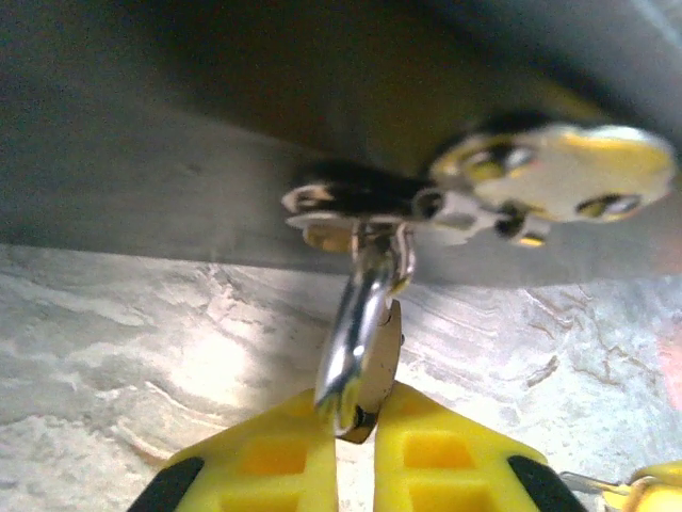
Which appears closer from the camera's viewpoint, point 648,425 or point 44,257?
point 44,257

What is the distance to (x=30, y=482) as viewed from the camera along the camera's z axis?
71 millimetres

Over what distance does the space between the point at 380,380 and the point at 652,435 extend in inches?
8.06

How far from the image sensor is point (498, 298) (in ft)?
0.497

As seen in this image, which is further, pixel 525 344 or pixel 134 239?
pixel 525 344

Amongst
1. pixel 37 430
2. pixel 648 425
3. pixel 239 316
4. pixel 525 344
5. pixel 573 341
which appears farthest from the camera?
pixel 648 425

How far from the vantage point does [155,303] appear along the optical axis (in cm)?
8.6

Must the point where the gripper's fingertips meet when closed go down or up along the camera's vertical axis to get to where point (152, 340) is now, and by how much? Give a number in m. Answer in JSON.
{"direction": "up", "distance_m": 0.018}

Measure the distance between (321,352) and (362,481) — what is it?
0.045 meters

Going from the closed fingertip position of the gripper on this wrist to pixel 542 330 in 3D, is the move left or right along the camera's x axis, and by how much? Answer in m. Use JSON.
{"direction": "right", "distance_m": 0.077}

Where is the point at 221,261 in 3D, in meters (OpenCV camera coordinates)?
(-0.028, 0.001, 0.093)

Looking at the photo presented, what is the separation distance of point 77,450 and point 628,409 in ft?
0.737

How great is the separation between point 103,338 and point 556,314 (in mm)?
164

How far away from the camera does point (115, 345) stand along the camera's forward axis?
3.18 inches

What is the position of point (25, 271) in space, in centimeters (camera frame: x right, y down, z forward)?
(-5.8, 0.3, 7.4)

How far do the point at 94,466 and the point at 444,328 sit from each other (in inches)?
3.86

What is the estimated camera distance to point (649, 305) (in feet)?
0.752

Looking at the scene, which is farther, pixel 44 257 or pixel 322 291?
pixel 322 291

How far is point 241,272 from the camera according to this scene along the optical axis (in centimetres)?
9.7

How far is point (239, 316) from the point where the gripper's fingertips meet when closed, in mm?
34

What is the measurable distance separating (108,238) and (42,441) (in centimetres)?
3.7

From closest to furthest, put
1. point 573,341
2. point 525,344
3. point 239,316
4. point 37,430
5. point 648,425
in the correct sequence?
point 37,430 < point 239,316 < point 525,344 < point 573,341 < point 648,425

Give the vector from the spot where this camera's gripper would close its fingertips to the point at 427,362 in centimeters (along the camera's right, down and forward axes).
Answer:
(2.4, -0.3, 3.5)

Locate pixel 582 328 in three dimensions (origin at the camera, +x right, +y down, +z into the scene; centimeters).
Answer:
(10.4, 3.2, 18.4)

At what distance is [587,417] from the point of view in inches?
6.94

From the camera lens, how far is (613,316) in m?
0.202

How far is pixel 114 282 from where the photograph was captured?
0.269 feet
